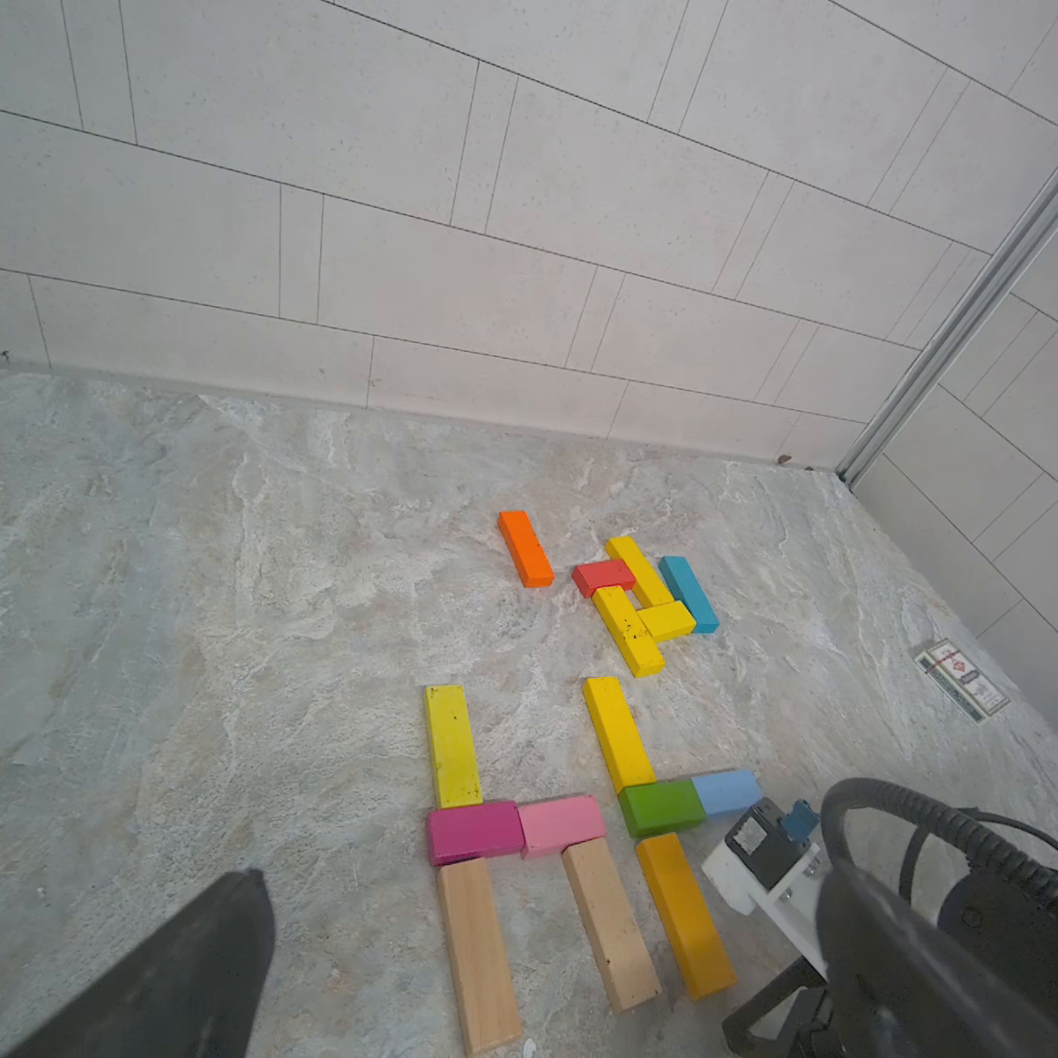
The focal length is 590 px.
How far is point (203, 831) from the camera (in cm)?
33.6
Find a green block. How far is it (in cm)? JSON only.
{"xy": [663, 806], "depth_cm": 43.0}
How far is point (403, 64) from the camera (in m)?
0.488
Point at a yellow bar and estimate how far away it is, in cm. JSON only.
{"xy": [445, 699], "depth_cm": 43.3}
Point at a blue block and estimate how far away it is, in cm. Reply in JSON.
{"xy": [674, 567], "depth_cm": 61.8}
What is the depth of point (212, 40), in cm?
45.0
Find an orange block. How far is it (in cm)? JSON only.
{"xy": [533, 567], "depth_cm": 55.4}
